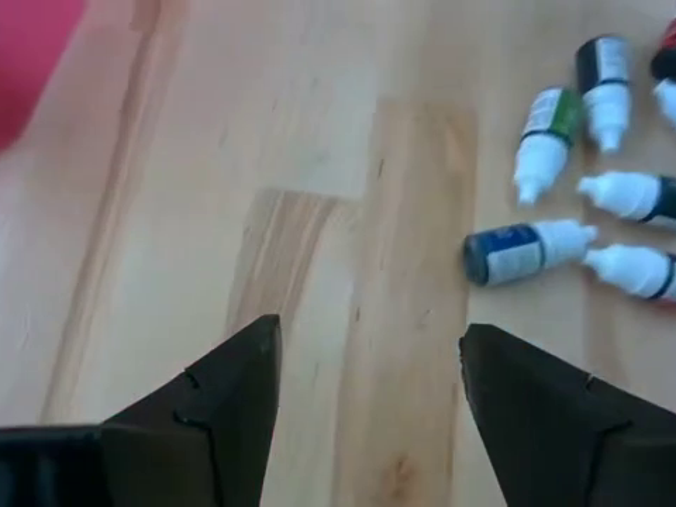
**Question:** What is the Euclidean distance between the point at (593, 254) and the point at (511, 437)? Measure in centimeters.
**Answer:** 11.1

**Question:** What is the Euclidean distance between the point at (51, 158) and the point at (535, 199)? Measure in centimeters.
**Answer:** 19.0

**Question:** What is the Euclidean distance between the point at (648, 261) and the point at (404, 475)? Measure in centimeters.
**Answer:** 11.2

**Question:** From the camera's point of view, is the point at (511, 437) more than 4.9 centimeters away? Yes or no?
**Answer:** Yes

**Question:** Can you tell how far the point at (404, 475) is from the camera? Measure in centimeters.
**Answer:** 15.2

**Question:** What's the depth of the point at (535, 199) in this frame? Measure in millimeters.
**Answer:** 174

